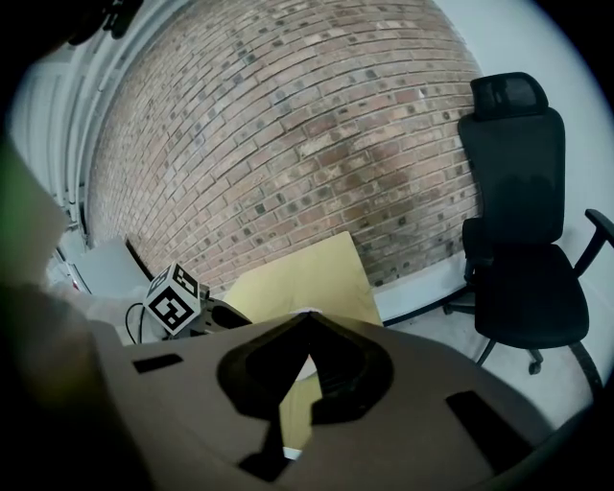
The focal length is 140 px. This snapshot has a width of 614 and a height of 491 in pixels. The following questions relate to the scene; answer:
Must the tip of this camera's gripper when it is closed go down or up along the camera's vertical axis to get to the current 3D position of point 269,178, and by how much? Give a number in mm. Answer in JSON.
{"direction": "up", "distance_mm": 299}

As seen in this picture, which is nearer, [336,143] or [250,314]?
[250,314]

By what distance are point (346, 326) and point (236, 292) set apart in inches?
24.70

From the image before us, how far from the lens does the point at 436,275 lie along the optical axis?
63.8 cm

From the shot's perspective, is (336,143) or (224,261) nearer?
(336,143)

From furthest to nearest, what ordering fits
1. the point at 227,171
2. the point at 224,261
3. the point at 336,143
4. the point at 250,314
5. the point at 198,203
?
the point at 224,261 → the point at 198,203 → the point at 227,171 → the point at 336,143 → the point at 250,314

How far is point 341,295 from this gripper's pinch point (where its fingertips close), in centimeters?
22.7

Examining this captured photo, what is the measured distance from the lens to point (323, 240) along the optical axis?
625mm

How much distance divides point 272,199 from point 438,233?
2.598 feet

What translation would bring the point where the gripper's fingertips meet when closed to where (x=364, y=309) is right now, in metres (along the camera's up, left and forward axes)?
(-0.077, -0.113, 0.142)

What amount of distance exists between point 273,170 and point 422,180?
23.72 inches

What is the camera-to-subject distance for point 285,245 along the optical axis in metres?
0.661

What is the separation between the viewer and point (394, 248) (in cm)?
61.9

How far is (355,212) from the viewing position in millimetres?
564

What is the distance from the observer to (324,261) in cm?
47.0

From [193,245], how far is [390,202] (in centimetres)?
104.0

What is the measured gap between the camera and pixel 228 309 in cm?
26.1

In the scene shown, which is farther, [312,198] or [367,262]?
[367,262]

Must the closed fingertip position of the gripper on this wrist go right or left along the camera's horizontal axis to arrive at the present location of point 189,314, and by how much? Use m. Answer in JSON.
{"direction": "left", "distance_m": 0.155}

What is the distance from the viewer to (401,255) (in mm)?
631

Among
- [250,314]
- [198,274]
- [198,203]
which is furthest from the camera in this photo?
[198,274]

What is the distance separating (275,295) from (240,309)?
0.496 ft

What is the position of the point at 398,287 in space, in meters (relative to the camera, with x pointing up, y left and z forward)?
(-0.253, -0.495, 0.693)

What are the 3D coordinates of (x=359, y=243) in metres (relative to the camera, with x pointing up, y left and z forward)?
(-0.010, -0.228, 0.622)

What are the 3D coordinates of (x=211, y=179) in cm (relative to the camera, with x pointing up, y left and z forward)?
(27.3, 43.1, 54.6)

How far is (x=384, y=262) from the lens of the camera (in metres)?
0.655

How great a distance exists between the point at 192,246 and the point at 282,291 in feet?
2.234
